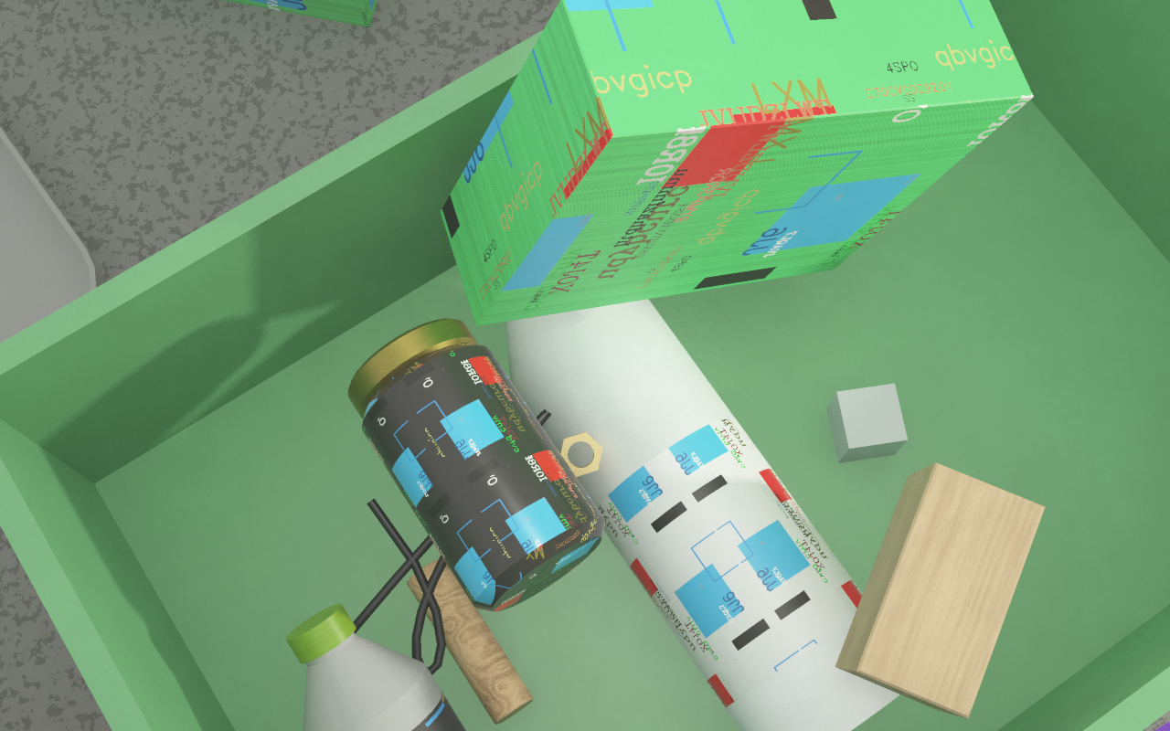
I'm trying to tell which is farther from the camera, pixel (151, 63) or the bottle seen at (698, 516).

Pixel (151, 63)

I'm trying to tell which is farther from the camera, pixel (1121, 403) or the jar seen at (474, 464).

Pixel (1121, 403)

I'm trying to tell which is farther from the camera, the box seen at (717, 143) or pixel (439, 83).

Pixel (439, 83)

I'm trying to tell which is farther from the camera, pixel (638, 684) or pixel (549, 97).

Pixel (638, 684)

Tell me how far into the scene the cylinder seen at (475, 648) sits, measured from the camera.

Approximately 70.7 centimeters

